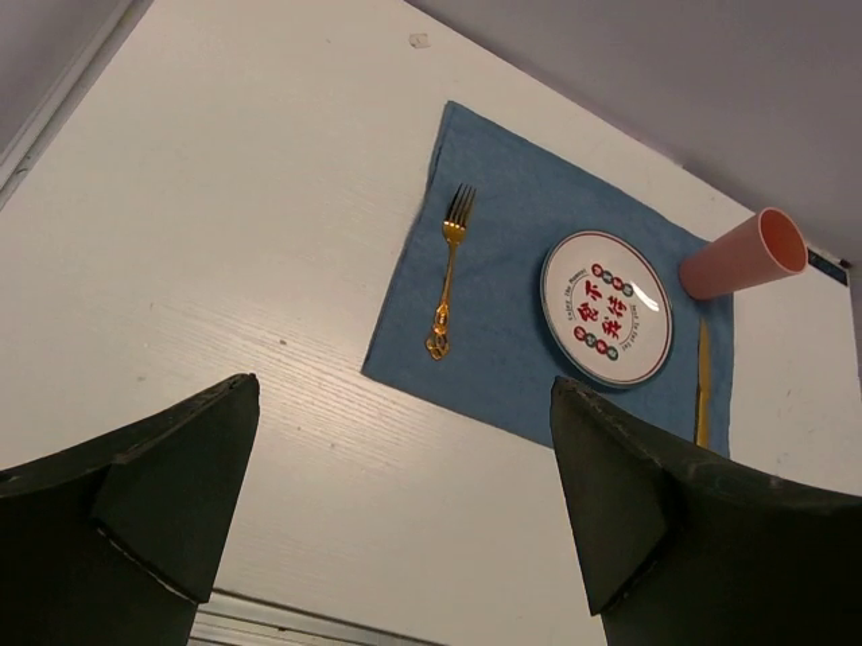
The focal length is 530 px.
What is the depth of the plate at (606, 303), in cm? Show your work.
Actual size: about 19.7 cm
Edge pixels: (571, 236), (643, 380)
Size in the image = sqrt((643 - 571)^2 + (380 - 236)^2) = 161 px
Depth = focal length * actual size / size in the image = 530 * 19.7 / 161 = 64.9 cm
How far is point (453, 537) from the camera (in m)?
0.496
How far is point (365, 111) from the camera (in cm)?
60.4
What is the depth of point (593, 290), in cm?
65.2
